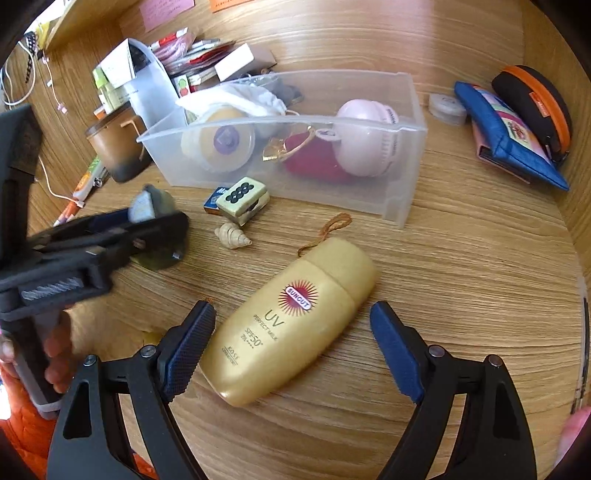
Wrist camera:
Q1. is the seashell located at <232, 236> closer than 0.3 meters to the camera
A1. Yes

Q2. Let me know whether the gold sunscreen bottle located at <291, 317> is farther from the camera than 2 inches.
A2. Yes

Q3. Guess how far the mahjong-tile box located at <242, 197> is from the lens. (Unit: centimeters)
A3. Estimated at 16.4 centimeters.

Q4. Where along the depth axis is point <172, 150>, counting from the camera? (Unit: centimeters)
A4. Maybe 18.0 centimeters.

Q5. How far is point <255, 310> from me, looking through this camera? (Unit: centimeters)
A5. Maybe 10.7 centimeters.

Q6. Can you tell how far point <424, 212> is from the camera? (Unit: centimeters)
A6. I'd estimate 15.6 centimeters.

